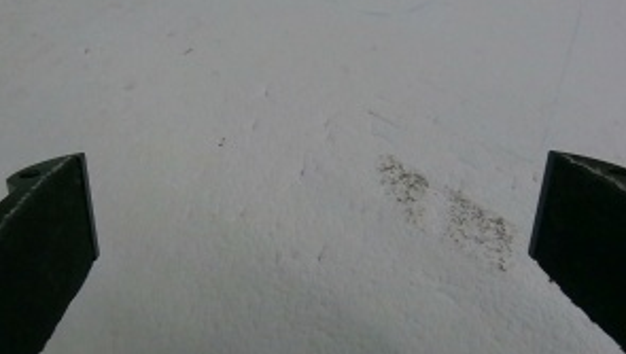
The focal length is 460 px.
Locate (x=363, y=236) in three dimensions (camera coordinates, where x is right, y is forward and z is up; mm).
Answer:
(16, 155, -19)

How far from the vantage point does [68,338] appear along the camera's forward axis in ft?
0.395

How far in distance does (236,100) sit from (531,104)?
126 millimetres

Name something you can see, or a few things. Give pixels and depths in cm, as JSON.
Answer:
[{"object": "white sheet", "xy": [313, 217], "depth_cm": 15.6}]

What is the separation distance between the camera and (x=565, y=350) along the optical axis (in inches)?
5.62

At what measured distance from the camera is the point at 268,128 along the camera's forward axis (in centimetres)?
17.7

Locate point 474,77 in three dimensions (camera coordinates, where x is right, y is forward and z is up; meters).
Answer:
(0.071, 0.213, 0.045)

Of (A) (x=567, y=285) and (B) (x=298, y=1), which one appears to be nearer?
(A) (x=567, y=285)

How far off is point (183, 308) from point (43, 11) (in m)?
0.163

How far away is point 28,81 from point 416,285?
165mm

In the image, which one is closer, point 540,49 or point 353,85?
point 353,85

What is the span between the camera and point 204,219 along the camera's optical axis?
14.9 cm

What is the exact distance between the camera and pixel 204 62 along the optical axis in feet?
0.638

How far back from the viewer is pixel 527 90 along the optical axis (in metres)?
0.213

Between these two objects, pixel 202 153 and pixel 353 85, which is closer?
pixel 202 153

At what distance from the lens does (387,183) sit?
0.556 ft

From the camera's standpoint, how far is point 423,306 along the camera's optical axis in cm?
14.4

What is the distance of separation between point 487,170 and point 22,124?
175 millimetres
